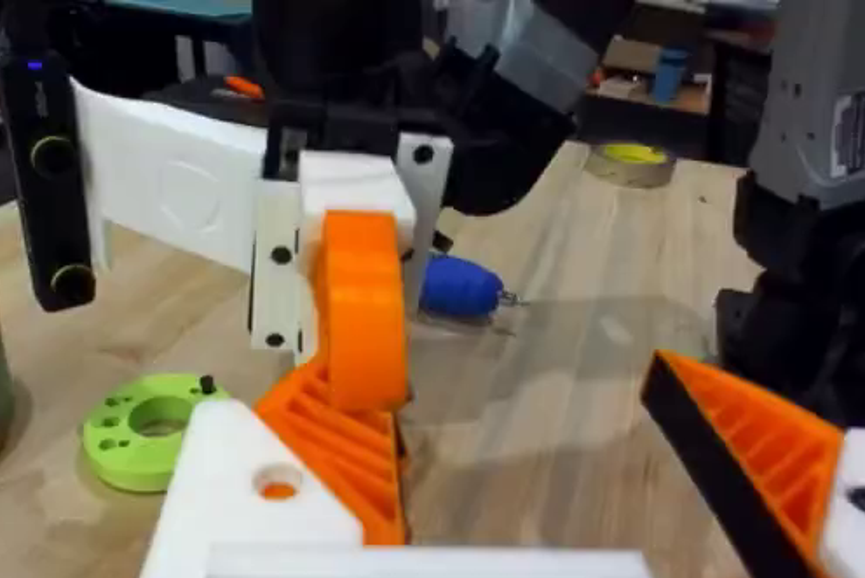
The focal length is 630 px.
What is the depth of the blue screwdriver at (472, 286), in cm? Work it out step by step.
Physical span ≈ 4.3 cm
Edge pixels: (472, 262), (472, 316)
Span in the image = 316 − 262 = 54 px
Depth = focal length × physical span / span in the image = 630 × 4.3 / 54 = 50.2 cm
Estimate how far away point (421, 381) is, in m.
0.450
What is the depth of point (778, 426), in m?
0.131
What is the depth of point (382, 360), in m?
0.151
